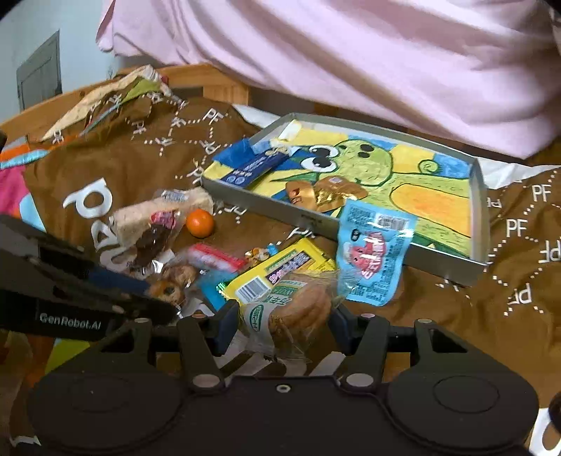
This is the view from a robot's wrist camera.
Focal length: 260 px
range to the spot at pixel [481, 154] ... 14 in
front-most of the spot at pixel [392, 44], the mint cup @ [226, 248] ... Can't see any mint cup
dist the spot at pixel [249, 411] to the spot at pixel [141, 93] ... 21 in
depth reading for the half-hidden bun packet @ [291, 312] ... 5 in
